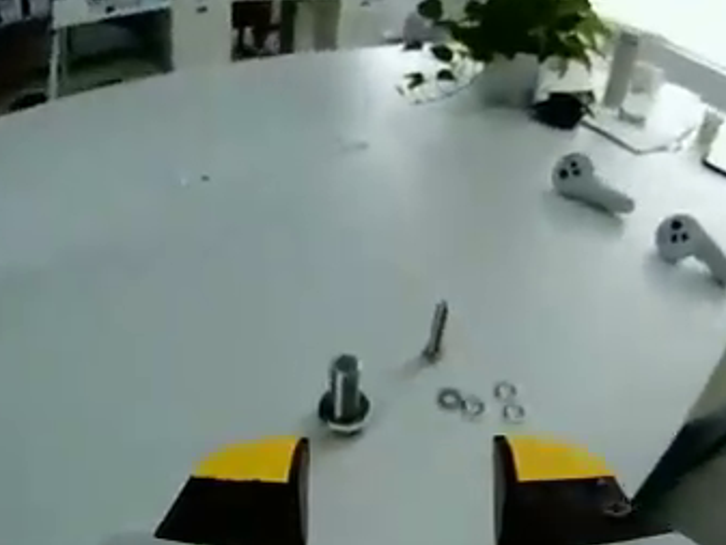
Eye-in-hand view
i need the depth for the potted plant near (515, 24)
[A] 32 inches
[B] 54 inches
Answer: A
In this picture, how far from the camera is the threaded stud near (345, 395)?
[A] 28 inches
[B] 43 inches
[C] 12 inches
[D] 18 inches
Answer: C
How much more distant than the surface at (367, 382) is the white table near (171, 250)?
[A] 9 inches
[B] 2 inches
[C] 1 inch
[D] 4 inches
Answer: D
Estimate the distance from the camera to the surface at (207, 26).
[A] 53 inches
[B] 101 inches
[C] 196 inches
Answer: B
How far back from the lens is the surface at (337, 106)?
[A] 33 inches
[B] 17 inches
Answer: A
